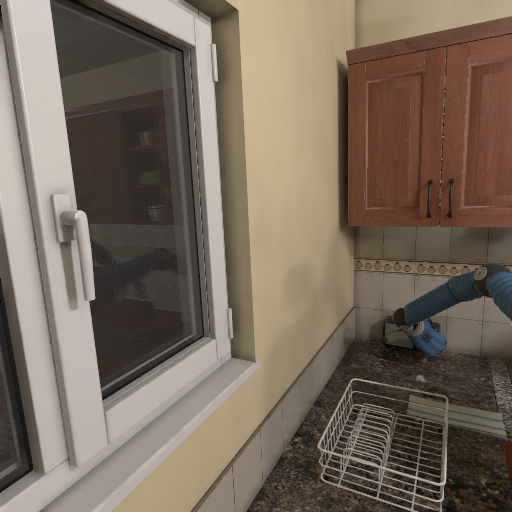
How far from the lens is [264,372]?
1.062m

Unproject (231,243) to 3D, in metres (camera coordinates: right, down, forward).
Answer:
(-0.064, -0.033, 0.976)

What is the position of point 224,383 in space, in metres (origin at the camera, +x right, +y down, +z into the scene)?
(-0.077, 0.310, 0.908)

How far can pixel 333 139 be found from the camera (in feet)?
5.094

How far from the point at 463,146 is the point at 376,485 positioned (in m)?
1.177

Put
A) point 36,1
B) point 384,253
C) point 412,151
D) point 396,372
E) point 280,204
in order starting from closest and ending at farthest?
point 36,1 → point 280,204 → point 412,151 → point 396,372 → point 384,253

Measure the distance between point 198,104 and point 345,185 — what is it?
1.077 m

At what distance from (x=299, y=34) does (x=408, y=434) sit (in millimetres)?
1351

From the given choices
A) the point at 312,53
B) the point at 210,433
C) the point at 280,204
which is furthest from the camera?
the point at 312,53

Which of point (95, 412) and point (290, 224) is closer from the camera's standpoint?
point (95, 412)

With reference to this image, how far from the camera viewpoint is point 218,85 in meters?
0.910

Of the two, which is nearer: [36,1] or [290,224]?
[36,1]

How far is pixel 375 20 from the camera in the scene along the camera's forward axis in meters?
1.732

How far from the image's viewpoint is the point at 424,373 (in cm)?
163.5

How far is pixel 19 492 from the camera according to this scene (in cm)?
53.6

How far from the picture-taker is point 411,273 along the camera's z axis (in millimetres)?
1853

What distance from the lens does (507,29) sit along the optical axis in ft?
4.105

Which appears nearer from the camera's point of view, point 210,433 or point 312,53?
point 210,433

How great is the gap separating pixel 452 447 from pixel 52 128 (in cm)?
136.6

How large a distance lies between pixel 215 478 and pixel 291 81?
1.099 metres

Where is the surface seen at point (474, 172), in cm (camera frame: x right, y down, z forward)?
(80.6, -30.8, 137.5)

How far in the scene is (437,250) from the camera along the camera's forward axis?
5.839ft

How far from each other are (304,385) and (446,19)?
5.383 feet
